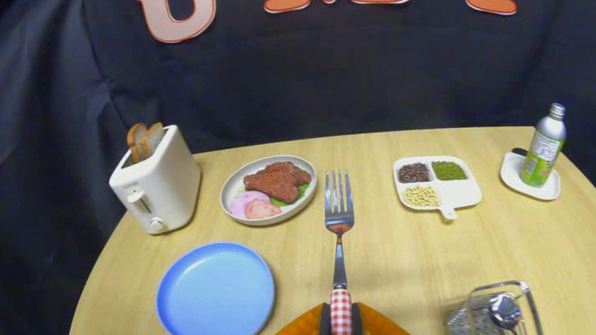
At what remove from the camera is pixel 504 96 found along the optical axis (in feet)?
1.84

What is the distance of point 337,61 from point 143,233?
64.0 cm

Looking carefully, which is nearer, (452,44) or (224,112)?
(452,44)

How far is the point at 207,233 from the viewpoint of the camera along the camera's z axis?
496 millimetres

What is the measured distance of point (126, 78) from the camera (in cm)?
77.2

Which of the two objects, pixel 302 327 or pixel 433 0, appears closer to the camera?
pixel 302 327

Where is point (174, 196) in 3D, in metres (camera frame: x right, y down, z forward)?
(-0.239, 0.058, 0.493)

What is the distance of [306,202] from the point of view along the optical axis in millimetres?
485

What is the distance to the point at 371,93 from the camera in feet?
2.17

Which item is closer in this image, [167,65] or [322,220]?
[322,220]

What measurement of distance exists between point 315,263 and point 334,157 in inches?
12.07

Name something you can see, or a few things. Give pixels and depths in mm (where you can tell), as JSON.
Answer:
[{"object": "green bottle", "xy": [544, 145], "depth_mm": 324}, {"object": "white toaster", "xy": [156, 181], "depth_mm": 454}, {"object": "blue plate", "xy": [215, 295], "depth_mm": 359}, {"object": "wire cutlery holder", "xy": [495, 323]}, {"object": "fork", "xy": [338, 216], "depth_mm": 194}]

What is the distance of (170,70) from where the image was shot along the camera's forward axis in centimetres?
73.6

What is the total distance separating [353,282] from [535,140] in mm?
414

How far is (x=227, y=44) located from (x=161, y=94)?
315mm

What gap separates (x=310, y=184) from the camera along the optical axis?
0.54m

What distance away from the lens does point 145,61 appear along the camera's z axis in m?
0.73

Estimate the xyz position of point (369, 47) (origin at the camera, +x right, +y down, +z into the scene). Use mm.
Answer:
(158, -333, 585)
